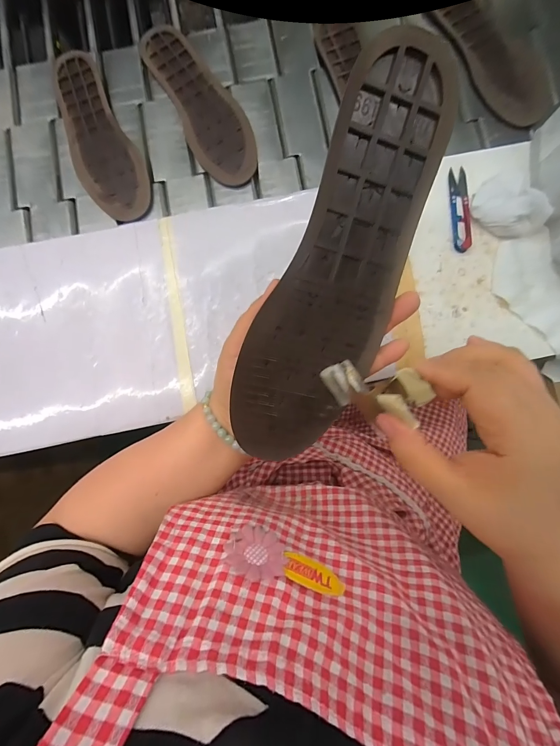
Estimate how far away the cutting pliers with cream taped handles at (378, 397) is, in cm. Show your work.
Edges: (321, 380), (436, 395)
Physical span: about 7.7 cm
Span in pixels = sqrt((436 - 321)^2 + (395 - 380)^2) = 116 px
Focal length: about 330 px
Distance from the camera = focal length * physical span / span in pixels = 330 * 7.7 / 116 = 21.9 cm
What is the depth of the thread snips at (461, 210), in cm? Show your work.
Edges: (460, 167), (466, 251)
Physical span: about 9.8 cm
Span in pixels = sqrt((466 - 460)^2 + (251 - 167)^2) = 84 px
Distance from the camera = focal length * physical span / span in pixels = 330 * 9.8 / 84 = 38.5 cm
